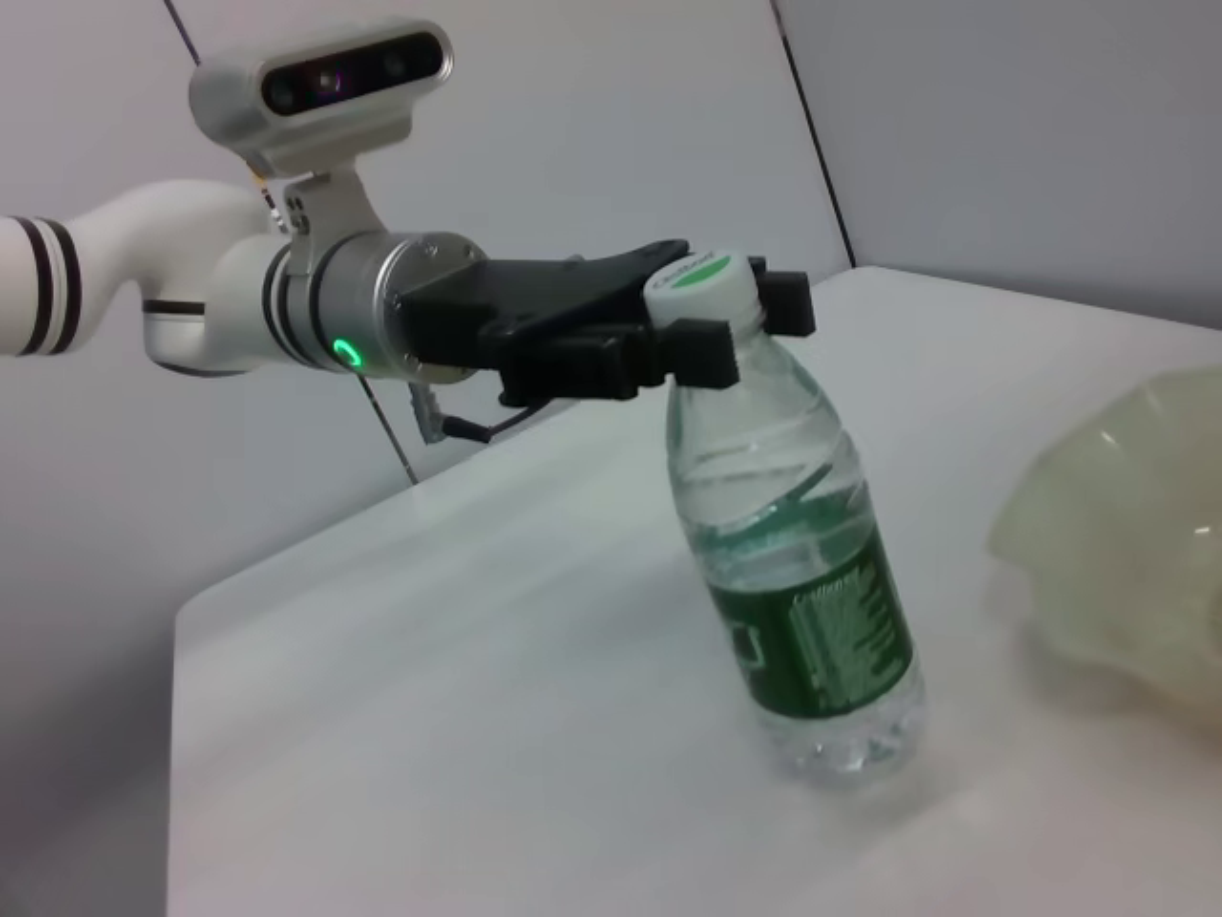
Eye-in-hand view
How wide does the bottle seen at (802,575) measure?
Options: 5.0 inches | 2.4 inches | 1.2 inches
2.4 inches
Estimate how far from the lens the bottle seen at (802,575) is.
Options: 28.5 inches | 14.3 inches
14.3 inches
